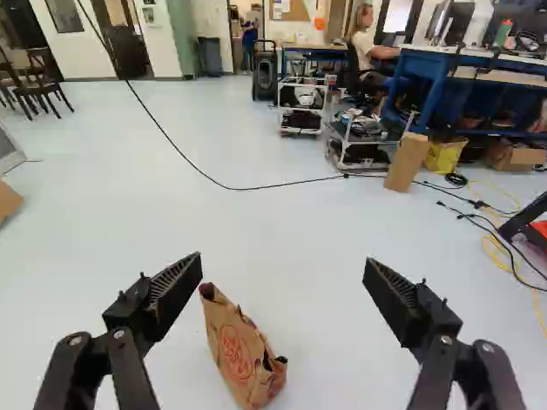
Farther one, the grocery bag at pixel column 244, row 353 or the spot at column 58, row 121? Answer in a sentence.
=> My answer is the spot at column 58, row 121.
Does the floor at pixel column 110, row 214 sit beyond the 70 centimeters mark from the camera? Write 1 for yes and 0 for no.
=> 1
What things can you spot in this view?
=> I can see a brown paper bag with red printing, black gripper fingers, cables, blue desks, monitors, carts, cardboard boxes, a yellow bag, dark chairs and a seated person.
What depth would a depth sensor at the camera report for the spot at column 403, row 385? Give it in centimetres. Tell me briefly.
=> Looks like 72 centimeters.
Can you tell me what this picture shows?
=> A black two-fingered gripper is held over a pale floor with a brown paper bag on it, in a workshop-like room where a person sits at a blue desk in the background.
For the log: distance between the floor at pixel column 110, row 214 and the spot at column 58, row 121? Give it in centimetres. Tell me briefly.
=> Roughly 257 centimeters.
